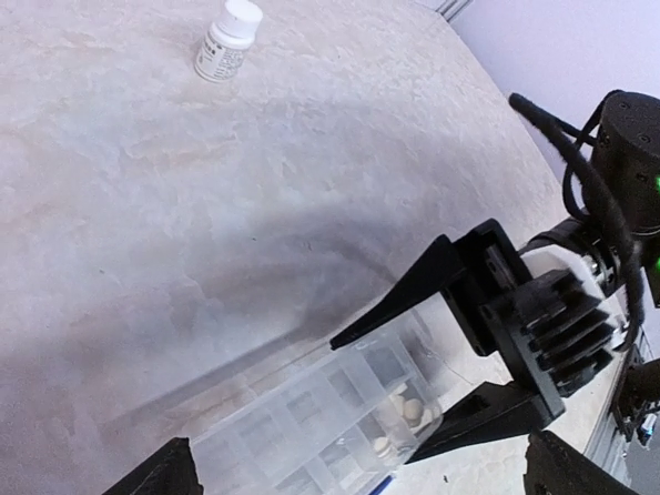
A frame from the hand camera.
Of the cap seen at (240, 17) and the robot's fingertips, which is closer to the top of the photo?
the cap seen at (240, 17)

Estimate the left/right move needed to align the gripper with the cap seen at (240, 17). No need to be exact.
0.08 m left

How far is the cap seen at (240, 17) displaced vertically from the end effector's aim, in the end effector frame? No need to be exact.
0.14 m up

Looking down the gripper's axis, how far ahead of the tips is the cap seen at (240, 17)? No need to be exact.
0.20 m

